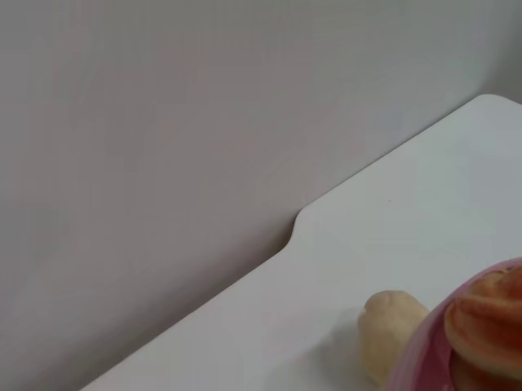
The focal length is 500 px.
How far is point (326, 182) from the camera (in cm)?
47.8
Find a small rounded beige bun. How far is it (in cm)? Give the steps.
Location: (391, 333)
Edge pixels: (362, 365), (406, 292)
Size in pixels = √((406 − 362)² + (365 − 292)²) = 85 px
True size ≈ 5.7 cm
Distance = focal length × true size ÷ size in pixels = 500 × 5.7 ÷ 85 = 33.5 cm
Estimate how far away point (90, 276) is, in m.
0.311
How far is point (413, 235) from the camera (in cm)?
45.5
